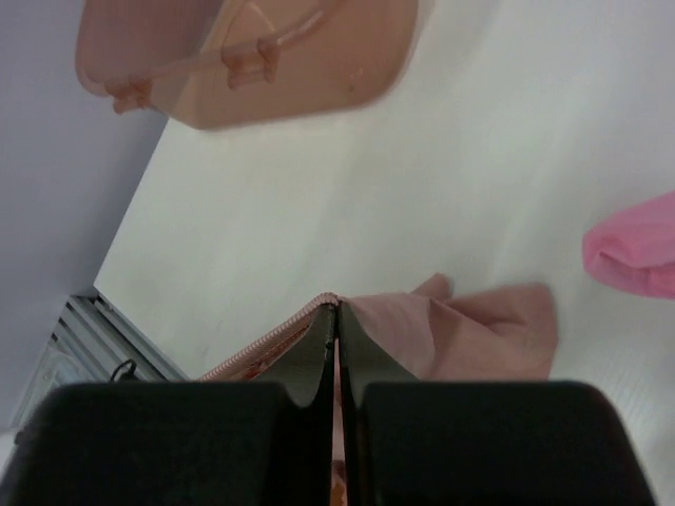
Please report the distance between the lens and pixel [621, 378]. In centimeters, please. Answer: 30.7 centimeters.
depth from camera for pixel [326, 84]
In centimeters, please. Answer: 40.9 centimeters.
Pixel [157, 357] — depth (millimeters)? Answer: 559 millimeters.
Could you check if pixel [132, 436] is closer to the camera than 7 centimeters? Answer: Yes.
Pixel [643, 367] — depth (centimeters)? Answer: 30.2 centimeters.
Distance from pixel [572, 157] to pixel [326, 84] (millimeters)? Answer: 237 millimeters.
